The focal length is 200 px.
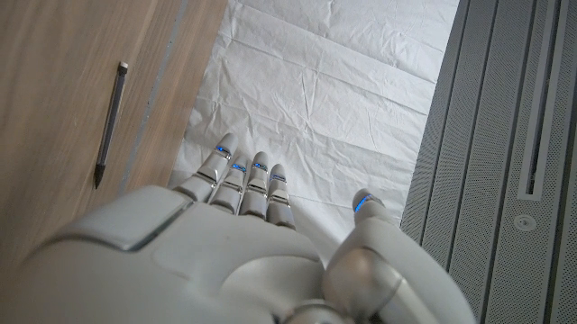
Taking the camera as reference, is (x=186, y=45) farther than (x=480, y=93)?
No

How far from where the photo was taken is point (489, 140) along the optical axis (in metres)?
1.201

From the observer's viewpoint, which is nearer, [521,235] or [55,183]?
[55,183]

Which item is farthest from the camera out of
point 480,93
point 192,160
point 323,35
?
point 480,93

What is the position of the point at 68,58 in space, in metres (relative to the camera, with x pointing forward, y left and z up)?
(0.170, 0.184, 0.085)

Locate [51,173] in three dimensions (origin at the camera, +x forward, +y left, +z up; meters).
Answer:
(0.187, 0.218, -0.006)

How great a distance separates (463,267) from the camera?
114.1 centimetres

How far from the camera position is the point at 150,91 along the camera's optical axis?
0.316m

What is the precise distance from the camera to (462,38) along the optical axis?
155.6 centimetres

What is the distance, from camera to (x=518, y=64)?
1.172m

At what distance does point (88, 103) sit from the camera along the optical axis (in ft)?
0.672

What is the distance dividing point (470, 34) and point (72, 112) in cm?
222.9

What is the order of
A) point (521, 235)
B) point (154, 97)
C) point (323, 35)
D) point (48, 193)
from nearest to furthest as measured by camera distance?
point (48, 193)
point (154, 97)
point (323, 35)
point (521, 235)

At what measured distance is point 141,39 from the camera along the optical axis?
25.7 centimetres

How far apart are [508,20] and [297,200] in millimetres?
1827

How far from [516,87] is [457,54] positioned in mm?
561

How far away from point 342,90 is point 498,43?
56.20 inches

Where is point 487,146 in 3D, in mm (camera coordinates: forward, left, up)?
(1205, -1223, 115)

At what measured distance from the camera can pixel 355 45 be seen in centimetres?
71.1

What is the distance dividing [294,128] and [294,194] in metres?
0.199

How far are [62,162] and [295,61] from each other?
24.51 inches

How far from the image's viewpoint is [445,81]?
1572 mm
